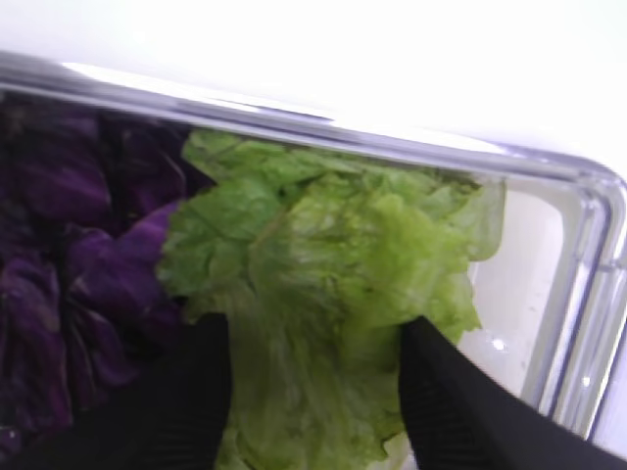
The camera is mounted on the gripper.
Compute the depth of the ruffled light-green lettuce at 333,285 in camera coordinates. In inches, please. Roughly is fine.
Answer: 5 in
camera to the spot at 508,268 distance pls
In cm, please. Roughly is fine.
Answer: 16 cm
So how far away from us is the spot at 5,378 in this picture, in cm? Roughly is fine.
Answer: 14 cm
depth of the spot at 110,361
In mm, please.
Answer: 137 mm
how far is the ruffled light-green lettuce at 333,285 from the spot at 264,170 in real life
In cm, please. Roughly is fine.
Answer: 4 cm
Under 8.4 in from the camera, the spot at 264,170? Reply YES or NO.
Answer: YES
